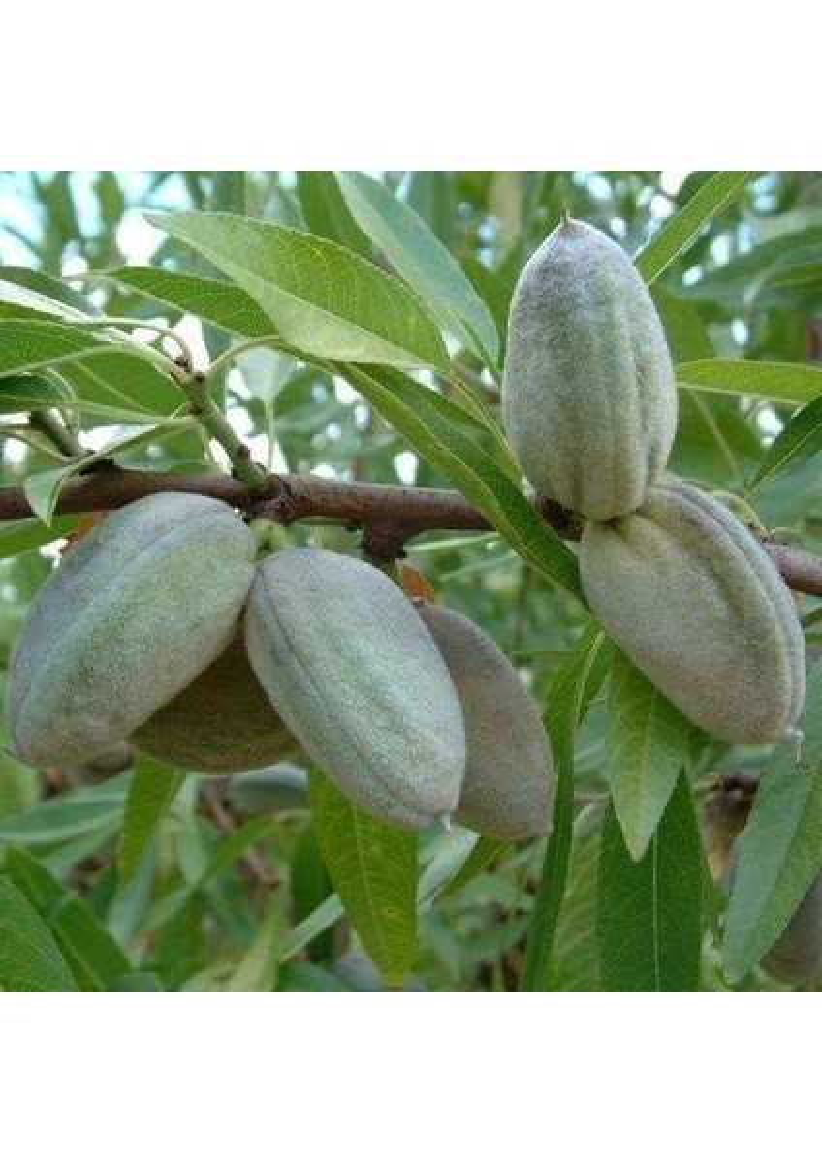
Guess how far the sunlit leaf at x=315, y=289 is from the lens.
A. 523 mm
B. 334 mm
-> B.
is the green almond fruit at x=588, y=377 further away than 600 mm from cam
A. No
B. Yes
-> A.
Not the pixel distance, the real one: how far is the green almond fruit at x=588, y=377 from the sunlit leaf at x=315, y=289?
A. 38 mm
B. 20 mm
C. 71 mm
-> A.
what depth is point x=99, y=566 at
A. 491 mm
B. 745 mm
C. 324 mm
-> C.
Would point x=406, y=314 be more than 600 mm from the camera in this shot?
A. No
B. Yes
-> A.
So is point x=408, y=351 further from the camera than 700 mm, would you say?
A. Yes
B. No
-> B.
How far off is point x=547, y=398 from whoever took this picture?
A. 329 mm
B. 708 mm
C. 153 mm
-> A.
